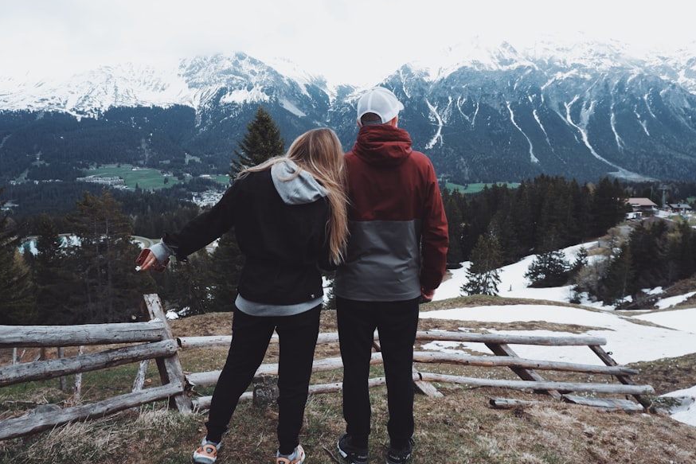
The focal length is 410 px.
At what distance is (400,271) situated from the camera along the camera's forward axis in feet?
10.7

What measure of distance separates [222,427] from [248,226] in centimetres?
181

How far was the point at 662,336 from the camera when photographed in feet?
54.9

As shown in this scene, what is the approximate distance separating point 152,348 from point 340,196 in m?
3.08

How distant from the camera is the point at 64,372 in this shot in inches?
152

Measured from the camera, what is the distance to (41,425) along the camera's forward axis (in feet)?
12.0

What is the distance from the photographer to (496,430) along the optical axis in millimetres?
4974

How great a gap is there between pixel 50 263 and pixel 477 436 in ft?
148

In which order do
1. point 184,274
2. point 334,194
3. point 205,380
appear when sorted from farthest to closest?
point 184,274 → point 205,380 → point 334,194

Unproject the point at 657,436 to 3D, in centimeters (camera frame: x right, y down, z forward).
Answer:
(404, 267, 557)

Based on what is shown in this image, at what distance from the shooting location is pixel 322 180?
303 cm

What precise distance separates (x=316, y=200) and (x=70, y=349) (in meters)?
17.1

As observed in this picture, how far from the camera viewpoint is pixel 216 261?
30.1m

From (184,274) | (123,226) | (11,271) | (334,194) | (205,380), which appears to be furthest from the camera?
(184,274)

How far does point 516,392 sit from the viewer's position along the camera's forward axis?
798 centimetres

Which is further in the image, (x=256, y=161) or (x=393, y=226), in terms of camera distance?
(x=256, y=161)

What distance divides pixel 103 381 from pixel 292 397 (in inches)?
386

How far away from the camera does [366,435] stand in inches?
147

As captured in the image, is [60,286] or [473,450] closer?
[473,450]

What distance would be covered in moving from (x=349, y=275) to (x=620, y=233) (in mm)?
71587

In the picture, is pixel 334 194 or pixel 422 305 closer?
pixel 334 194

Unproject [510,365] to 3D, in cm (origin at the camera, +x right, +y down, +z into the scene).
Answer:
(298, 246, 772)

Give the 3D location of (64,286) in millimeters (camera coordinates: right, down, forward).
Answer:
(-25086, 4782, 35520)
